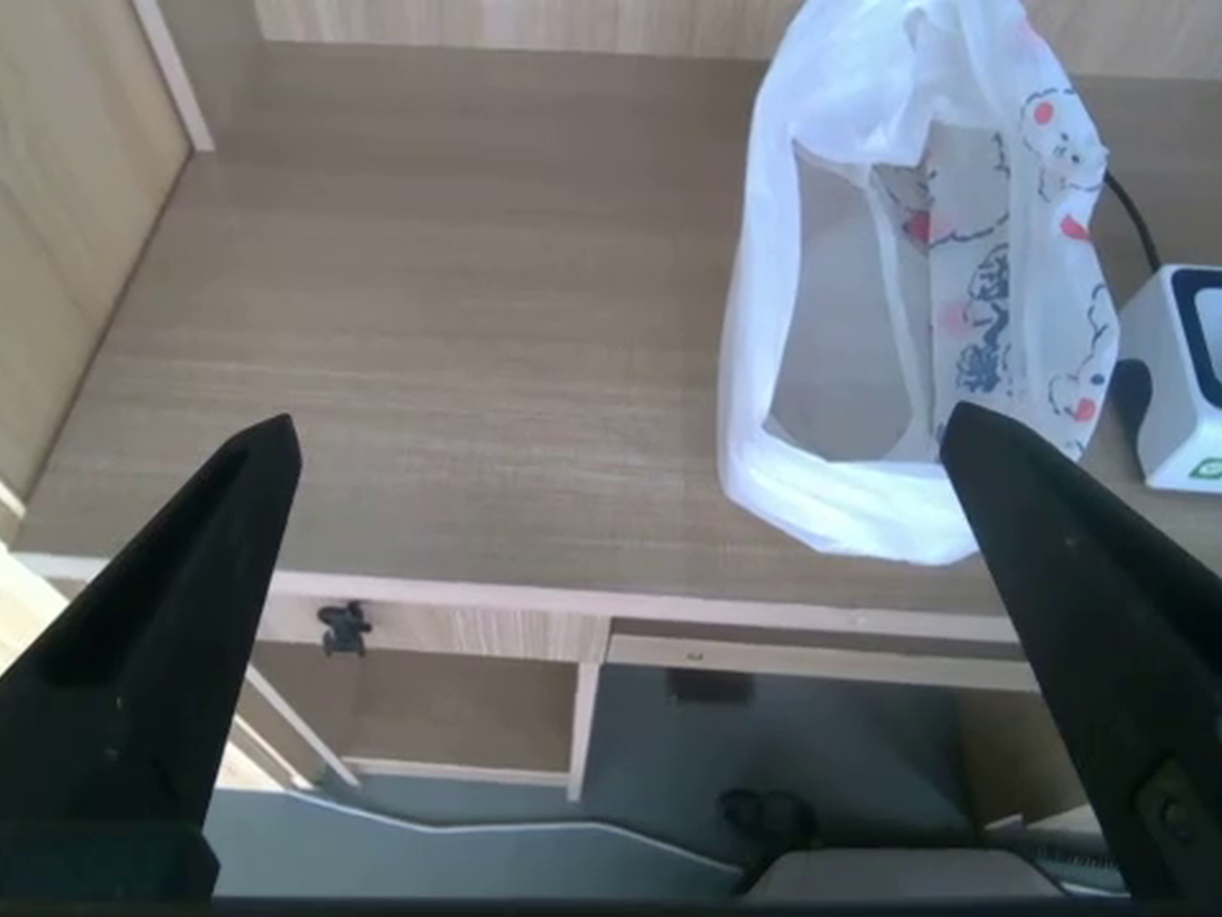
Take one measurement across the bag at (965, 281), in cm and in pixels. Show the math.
Physical size ≈ 17.5 cm
Endpoints: (736, 270), (1104, 288)
Apparent size = √((1104 - 736)² + (288 - 270)²) = 368 px
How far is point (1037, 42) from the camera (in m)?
0.436
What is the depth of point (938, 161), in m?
0.536
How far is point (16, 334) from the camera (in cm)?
42.8
